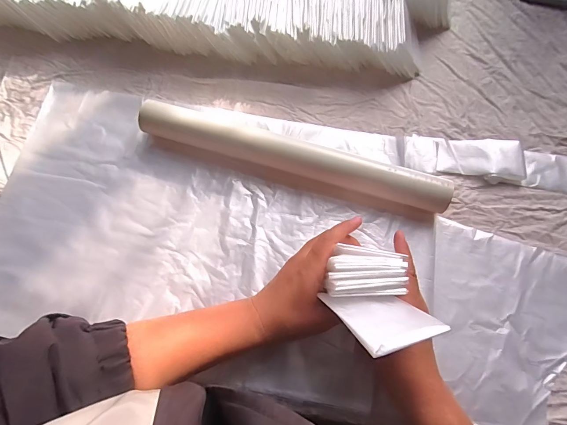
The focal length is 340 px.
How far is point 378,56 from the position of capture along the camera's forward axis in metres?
0.436

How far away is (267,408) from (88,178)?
1.126 ft

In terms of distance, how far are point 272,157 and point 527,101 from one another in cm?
35.9

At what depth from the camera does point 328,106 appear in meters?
0.450

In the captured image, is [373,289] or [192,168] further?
[192,168]

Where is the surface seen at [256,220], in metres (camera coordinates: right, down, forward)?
(-0.030, 0.009, 0.394)

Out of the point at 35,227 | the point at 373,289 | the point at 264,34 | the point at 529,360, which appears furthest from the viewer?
the point at 264,34

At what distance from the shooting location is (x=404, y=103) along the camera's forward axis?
452 millimetres

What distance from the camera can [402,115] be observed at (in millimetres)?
443

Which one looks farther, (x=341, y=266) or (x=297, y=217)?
(x=297, y=217)

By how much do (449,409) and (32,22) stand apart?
0.626 metres

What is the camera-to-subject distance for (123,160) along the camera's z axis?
1.361ft

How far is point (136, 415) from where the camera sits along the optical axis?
19.6cm

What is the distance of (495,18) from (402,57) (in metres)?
0.201

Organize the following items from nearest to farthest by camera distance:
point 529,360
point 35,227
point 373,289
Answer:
point 373,289
point 529,360
point 35,227

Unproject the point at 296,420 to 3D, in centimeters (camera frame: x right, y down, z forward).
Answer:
(0.7, 10.5, 17.4)

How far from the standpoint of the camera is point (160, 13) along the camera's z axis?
1.376ft

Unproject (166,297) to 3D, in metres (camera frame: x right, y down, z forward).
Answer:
(-0.122, 0.089, 0.364)

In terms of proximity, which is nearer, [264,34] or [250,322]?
[250,322]

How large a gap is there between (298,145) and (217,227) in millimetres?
132

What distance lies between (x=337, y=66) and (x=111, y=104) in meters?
0.297

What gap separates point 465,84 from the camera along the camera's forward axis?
468mm

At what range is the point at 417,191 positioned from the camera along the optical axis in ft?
1.244
